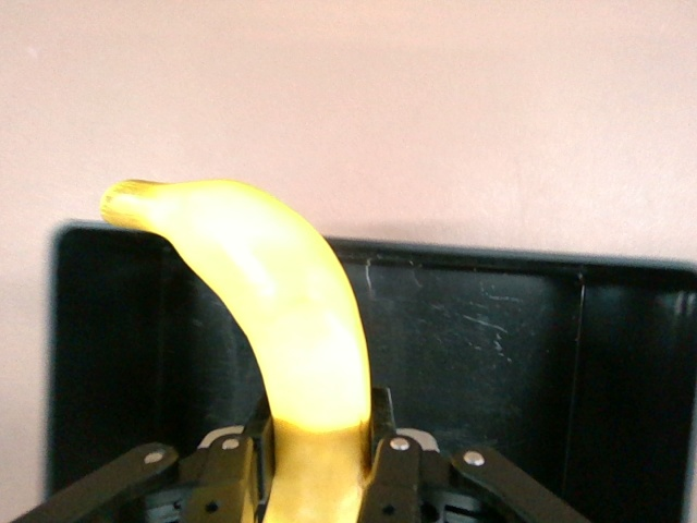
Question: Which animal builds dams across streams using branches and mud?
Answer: The beaver

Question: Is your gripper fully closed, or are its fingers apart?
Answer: Partly open, around an object

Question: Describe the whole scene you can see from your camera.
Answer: A bright yellow banana is between the black fingers of your gripper, curving up and to the left. Behind it is a black, scratched tray or bin against a plain pinkish surface.

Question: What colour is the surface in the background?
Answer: It is a pale pinkish beige.

Question: Looking at this photo, what's the depth of the tray located at (490, 327)?
Answer: 29.5 cm

Question: Need the camera-distance difference: the spot at pixel (69, 76) minus the banana located at (294, 316).
Answer: 18.5 cm

